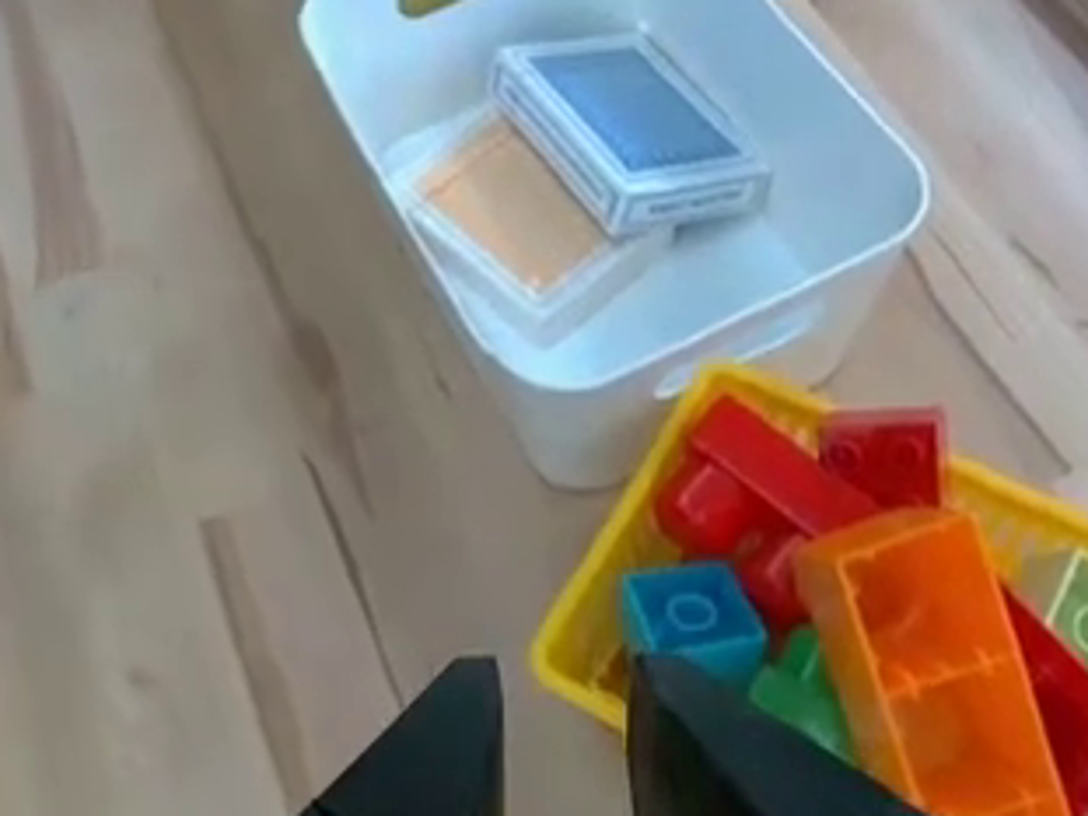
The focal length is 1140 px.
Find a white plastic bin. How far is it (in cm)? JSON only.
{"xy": [764, 113], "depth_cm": 39.6}
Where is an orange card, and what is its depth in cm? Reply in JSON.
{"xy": [502, 211], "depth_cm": 41.5}
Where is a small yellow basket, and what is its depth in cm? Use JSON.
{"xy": [596, 607], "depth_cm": 31.8}
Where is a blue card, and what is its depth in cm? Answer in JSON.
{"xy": [631, 113], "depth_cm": 40.7}
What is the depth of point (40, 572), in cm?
40.2
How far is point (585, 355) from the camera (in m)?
0.407
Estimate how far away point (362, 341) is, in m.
0.427
